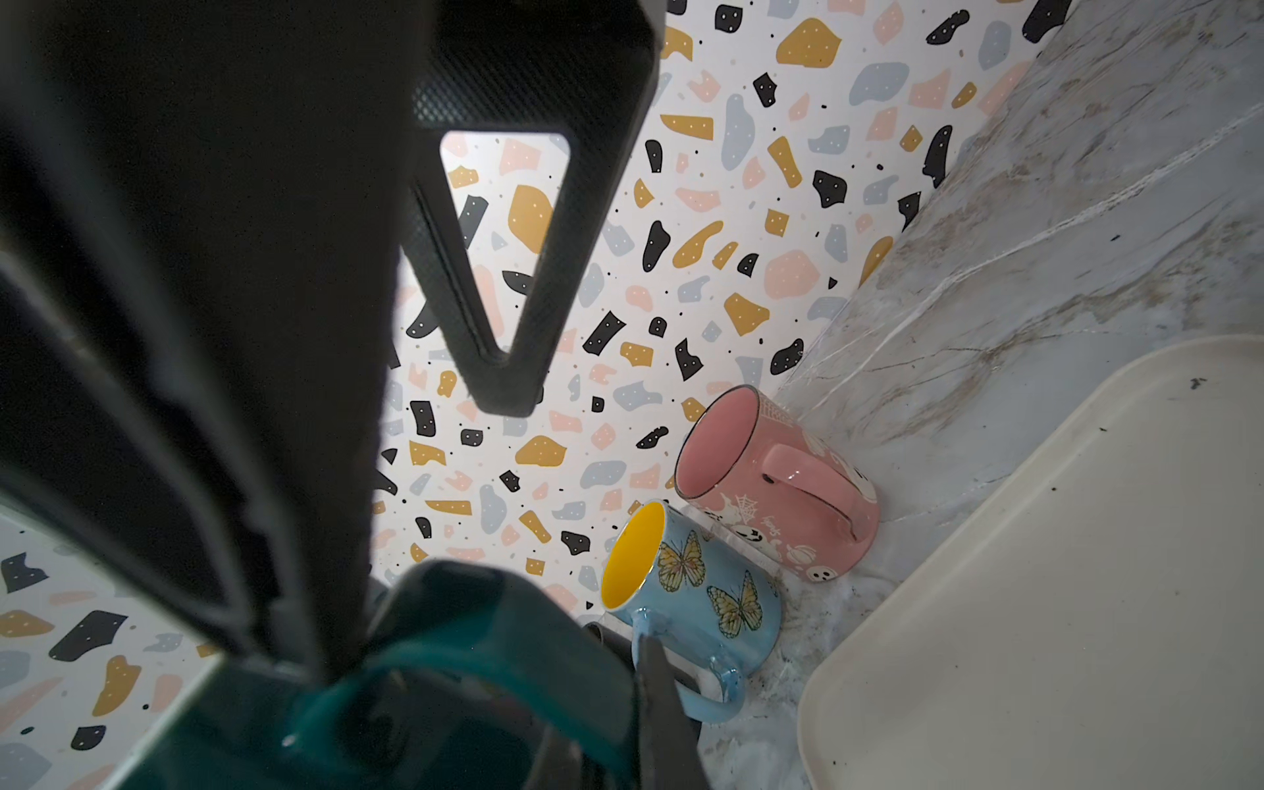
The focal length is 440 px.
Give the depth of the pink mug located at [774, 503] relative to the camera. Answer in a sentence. As far as I can tell, the pink mug located at [774, 503] is 0.275 m from the camera.
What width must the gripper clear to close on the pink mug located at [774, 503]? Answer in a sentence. Measured across, the pink mug located at [774, 503] comes to 0.079 m.
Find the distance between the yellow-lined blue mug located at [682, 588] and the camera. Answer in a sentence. The camera depth at the yellow-lined blue mug located at [682, 588] is 0.298 m.
